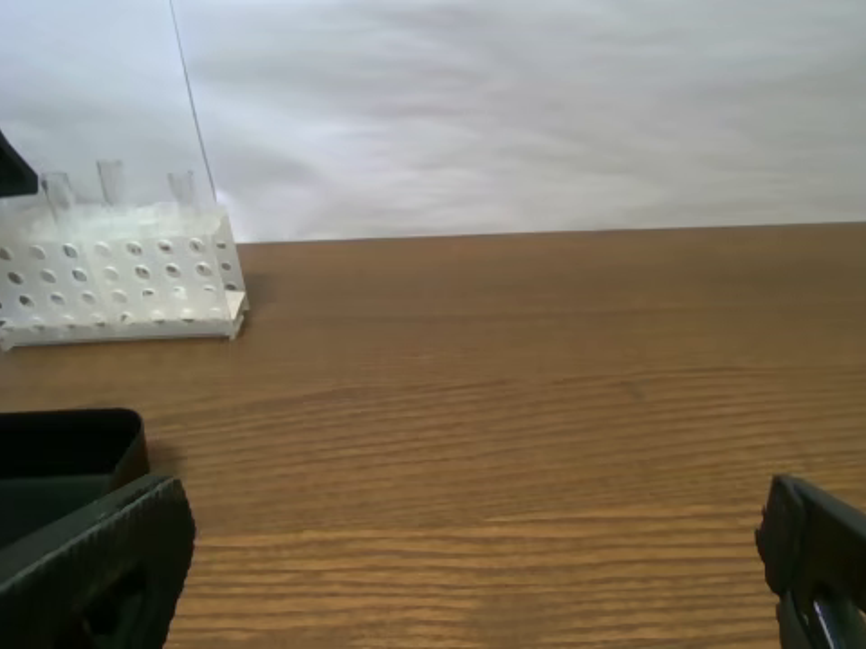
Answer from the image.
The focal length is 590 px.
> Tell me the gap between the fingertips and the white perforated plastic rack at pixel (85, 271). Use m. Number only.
0.43
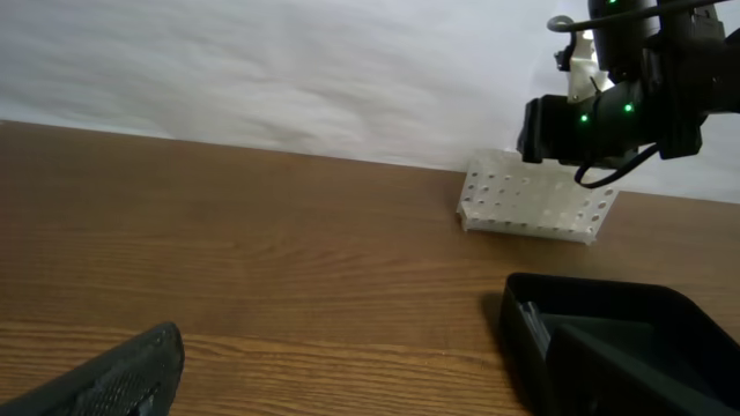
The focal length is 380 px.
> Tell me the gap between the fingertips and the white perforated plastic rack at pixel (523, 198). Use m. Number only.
0.42
